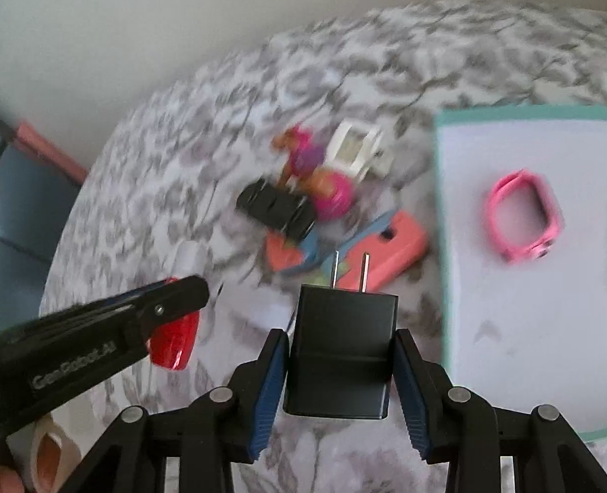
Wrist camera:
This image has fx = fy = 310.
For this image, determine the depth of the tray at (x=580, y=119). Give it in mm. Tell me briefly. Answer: I'd say 157 mm.
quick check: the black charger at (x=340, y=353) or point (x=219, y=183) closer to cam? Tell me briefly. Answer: The black charger at (x=340, y=353) is closer to the camera.
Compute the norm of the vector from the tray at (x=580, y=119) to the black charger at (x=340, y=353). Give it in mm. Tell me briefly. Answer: It comes to 259 mm.
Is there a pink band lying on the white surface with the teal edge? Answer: Yes, there is.
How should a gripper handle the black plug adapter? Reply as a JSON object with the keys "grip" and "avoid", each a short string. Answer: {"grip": "hold the flat sides of the body firmly", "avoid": "pressing on or bending the metal prongs"}
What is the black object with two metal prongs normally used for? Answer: Charging devices from a wall socket
